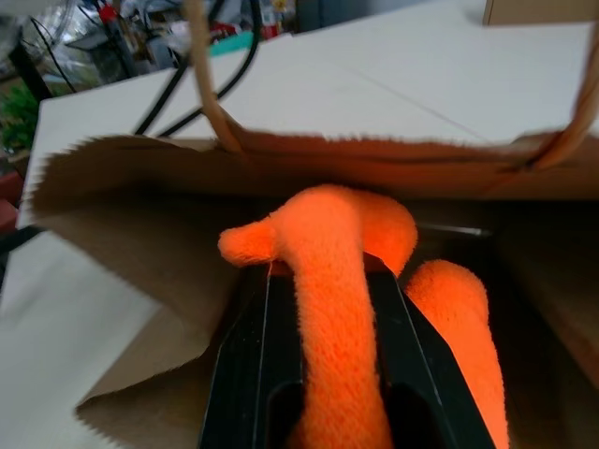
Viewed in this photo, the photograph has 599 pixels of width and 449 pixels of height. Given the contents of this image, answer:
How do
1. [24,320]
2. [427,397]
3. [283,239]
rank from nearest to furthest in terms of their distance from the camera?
[427,397] → [283,239] → [24,320]

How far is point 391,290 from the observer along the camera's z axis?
73 millimetres

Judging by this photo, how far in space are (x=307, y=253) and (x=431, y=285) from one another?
0.045 meters

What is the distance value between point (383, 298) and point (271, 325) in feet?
0.072

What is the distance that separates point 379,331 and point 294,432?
21 millimetres

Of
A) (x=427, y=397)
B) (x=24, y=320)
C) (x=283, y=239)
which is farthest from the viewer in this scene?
(x=24, y=320)

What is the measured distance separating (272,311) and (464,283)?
0.197 feet

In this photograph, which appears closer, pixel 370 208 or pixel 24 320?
pixel 370 208

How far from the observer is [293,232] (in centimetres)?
7.5

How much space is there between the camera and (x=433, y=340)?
0.200ft

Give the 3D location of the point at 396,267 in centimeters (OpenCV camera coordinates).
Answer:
(2.9, 1.2, 10.4)

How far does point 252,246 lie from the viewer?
0.089 m

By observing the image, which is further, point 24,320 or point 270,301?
point 24,320

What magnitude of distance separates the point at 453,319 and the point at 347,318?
0.037 m

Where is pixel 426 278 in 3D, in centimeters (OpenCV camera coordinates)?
(3.6, 1.5, 10.1)

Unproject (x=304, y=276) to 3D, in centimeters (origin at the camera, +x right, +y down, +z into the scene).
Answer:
(0.2, 0.9, 6.6)

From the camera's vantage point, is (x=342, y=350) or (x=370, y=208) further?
(x=370, y=208)

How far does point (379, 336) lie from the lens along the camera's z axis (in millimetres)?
60

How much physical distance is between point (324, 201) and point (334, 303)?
0.027 meters

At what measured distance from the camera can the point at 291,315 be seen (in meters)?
0.063

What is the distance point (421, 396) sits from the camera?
5.3cm

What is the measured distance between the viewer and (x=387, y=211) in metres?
0.101

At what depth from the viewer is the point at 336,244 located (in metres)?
0.069
